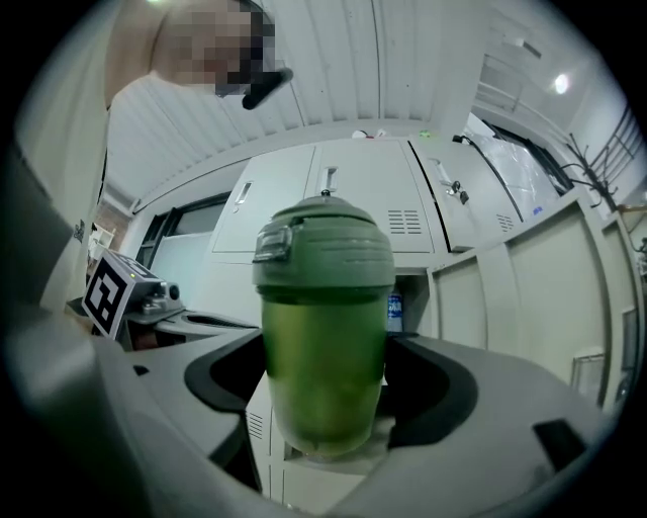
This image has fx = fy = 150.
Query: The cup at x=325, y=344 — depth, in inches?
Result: The camera is 2.3 inches from the cup at x=325, y=344.
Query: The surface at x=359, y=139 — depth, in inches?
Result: The camera is 17.5 inches from the surface at x=359, y=139.
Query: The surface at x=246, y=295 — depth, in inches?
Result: The camera is 12.1 inches from the surface at x=246, y=295.
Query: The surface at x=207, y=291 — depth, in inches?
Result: The camera is 13.1 inches from the surface at x=207, y=291.
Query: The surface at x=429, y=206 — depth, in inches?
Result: The camera is 11.8 inches from the surface at x=429, y=206.
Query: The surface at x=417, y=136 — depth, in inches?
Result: The camera is 15.1 inches from the surface at x=417, y=136.
